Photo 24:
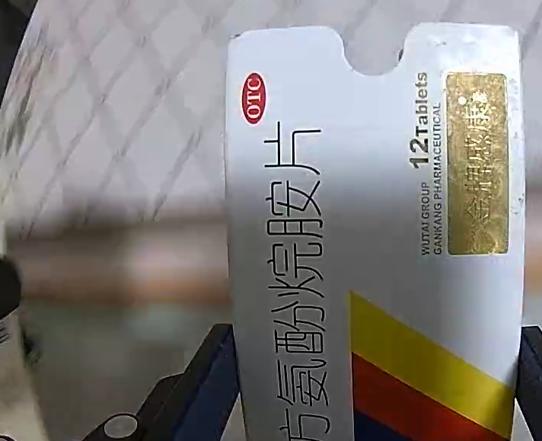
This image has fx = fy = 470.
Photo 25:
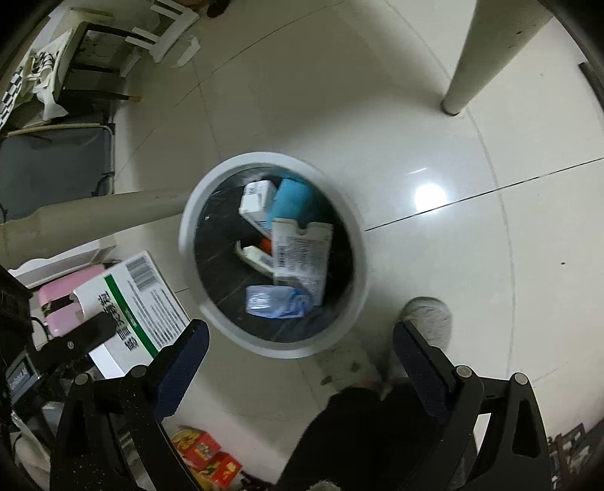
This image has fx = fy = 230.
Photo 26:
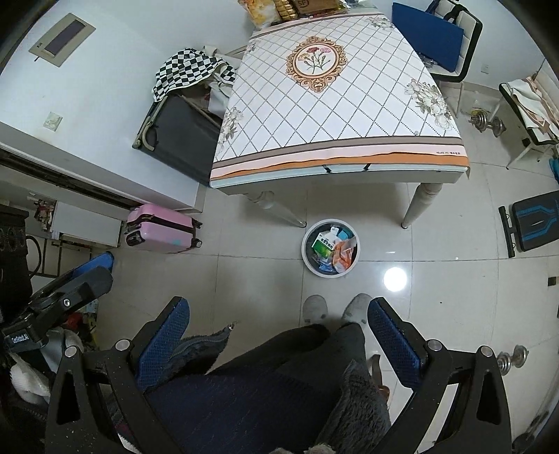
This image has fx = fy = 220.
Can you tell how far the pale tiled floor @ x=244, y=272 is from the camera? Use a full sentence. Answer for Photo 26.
The camera's distance to the pale tiled floor @ x=244, y=272 comes out to 1276 mm.
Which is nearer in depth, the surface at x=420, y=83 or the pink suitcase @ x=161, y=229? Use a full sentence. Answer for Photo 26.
Between the surface at x=420, y=83 and the pink suitcase @ x=161, y=229, the one that comes first in depth is the surface at x=420, y=83.
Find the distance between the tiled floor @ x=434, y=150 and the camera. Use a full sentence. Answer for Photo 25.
The camera sees the tiled floor @ x=434, y=150 at a depth of 350 mm.
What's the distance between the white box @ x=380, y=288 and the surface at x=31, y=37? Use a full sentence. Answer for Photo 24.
The actual distance between the white box @ x=380, y=288 and the surface at x=31, y=37 is close to 500 mm.
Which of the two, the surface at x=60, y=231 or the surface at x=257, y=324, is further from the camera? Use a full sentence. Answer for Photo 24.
Of the surface at x=60, y=231 and the surface at x=257, y=324, the camera is farther from the surface at x=60, y=231.
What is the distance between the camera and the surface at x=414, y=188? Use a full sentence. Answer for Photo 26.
From where the picture was taken, the surface at x=414, y=188 is about 964 mm away.
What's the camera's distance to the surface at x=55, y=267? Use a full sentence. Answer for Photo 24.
The scene depth at the surface at x=55, y=267 is 342 mm.
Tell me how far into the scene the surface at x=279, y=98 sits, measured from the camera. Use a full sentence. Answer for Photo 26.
The range from the camera to the surface at x=279, y=98 is 545 mm.
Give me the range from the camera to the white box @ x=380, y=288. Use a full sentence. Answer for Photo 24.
Along the camera's viewing axis, the white box @ x=380, y=288 is 103 mm out.
